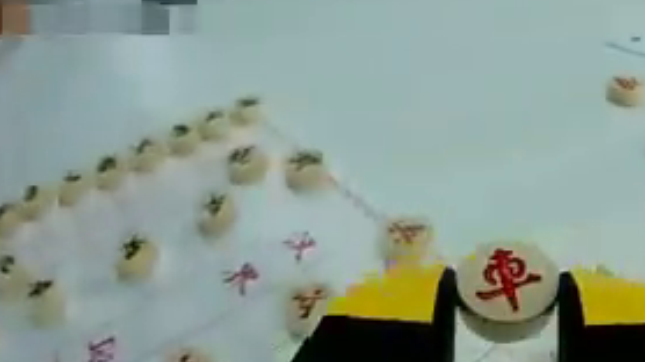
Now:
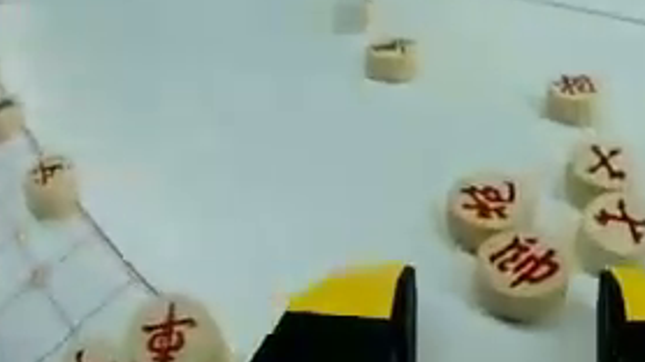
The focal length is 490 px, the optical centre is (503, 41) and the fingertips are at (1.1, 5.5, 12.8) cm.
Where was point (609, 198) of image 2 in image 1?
out of view
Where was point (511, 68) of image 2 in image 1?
out of view
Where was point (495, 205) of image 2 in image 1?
out of view
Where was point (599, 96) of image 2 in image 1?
out of view
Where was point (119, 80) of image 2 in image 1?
[424, 142]
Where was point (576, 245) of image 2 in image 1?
out of view
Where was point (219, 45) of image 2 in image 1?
[512, 114]
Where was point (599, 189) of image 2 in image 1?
out of view
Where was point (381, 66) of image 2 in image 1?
out of view
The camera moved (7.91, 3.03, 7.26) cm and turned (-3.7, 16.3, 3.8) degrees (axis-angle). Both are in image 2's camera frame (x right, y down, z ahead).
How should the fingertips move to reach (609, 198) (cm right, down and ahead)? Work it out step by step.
Same point in image 1: out of view, so can't triangulate
Depth: about 14.5 cm
Right of the camera: about 3.3 cm
Down from the camera: about 4.9 cm
From the fingertips = (right, down, depth) - fingertips = (3.3, 4.9, 14.5) - (1.1, 5.5, 12.8) = (2.2, -0.6, 1.7) cm
Between the fingers? no
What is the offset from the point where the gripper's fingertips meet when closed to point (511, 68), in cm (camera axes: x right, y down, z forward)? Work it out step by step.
Same point in image 1: out of view, so can't triangulate
Depth: about 24.1 cm
Right of the camera = (x - centre x) * depth / focal length = (511 - 503) * 24.1 / 490 = 0.4 cm
Down from the camera = (y - centre y) * depth / focal length = (68 - 41) * 24.1 / 490 = 1.3 cm
From the fingertips = (right, down, depth) - fingertips = (0.4, 1.3, 24.1) - (1.1, 5.5, 12.8) = (-0.7, -4.2, 11.3) cm
Between the fingers? no
